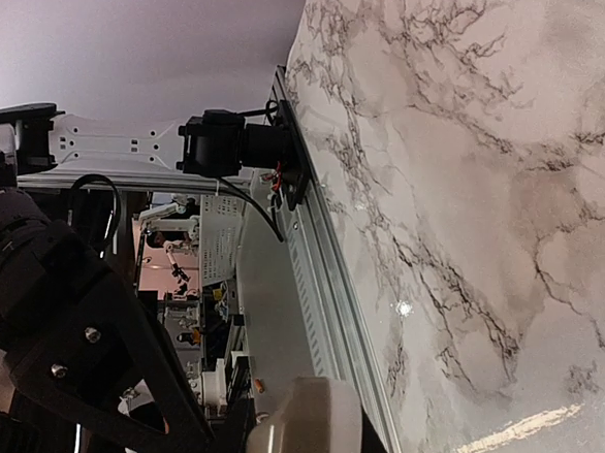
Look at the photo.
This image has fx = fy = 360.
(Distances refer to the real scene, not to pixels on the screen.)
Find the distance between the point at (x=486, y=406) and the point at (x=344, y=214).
Approximately 213 millimeters
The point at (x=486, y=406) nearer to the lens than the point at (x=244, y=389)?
Yes
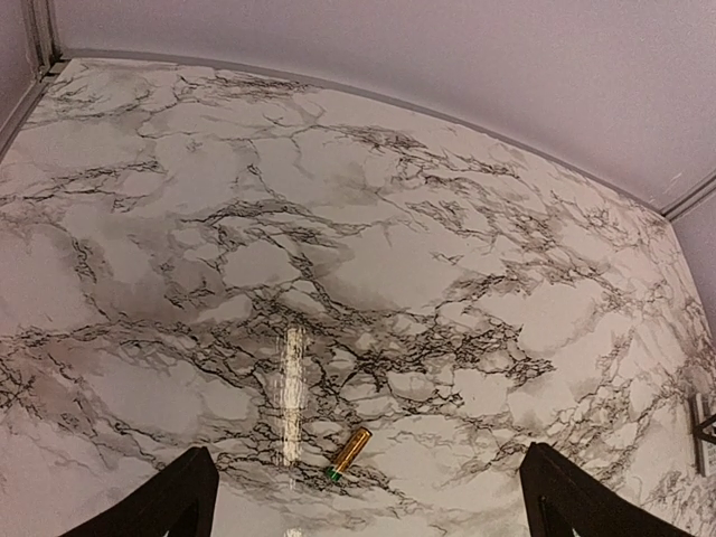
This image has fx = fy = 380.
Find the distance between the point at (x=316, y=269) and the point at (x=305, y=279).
Approximately 12 millimeters
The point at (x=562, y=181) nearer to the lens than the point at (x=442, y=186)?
No
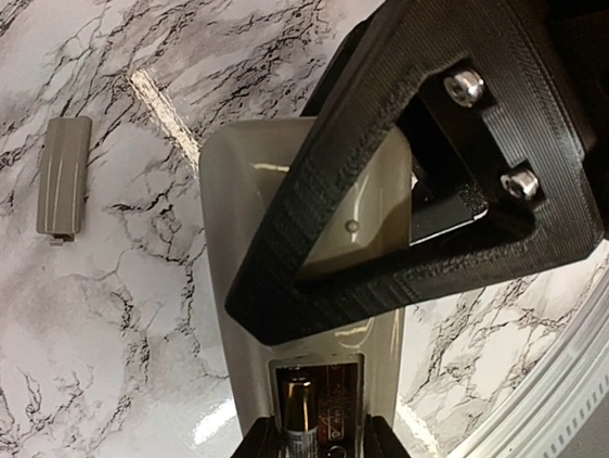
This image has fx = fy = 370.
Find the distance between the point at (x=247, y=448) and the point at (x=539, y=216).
Approximately 79 millimeters
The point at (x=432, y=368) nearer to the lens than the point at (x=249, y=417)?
No
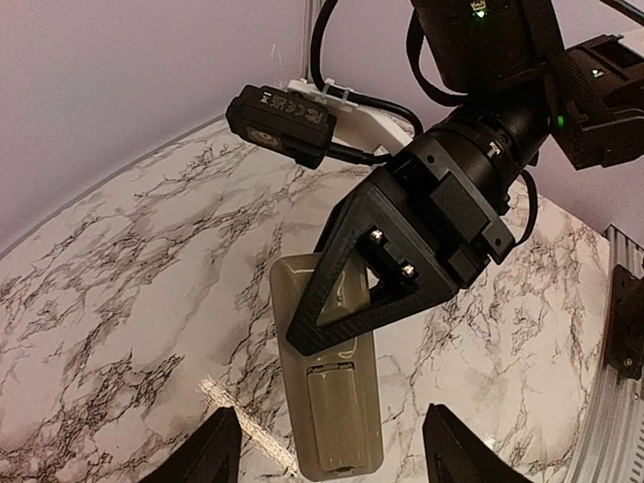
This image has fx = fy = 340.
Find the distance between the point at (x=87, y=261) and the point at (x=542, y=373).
Approximately 553 millimeters
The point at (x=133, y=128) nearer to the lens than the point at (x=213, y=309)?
No
